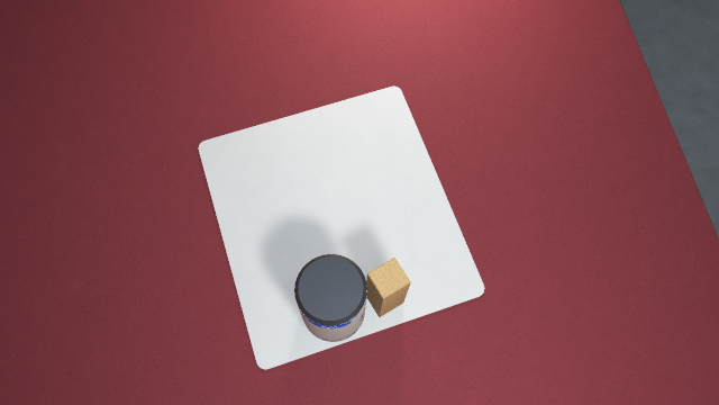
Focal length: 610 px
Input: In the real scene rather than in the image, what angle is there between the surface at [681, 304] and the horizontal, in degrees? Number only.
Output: 0
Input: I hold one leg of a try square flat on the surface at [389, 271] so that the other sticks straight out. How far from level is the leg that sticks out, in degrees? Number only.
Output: 90
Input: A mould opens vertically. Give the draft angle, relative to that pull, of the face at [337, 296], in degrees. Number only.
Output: 90
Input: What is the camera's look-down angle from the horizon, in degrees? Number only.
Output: 68
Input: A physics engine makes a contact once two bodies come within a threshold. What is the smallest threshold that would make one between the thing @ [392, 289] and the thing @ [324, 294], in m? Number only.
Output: 0.005
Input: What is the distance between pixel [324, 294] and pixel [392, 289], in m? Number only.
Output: 0.071
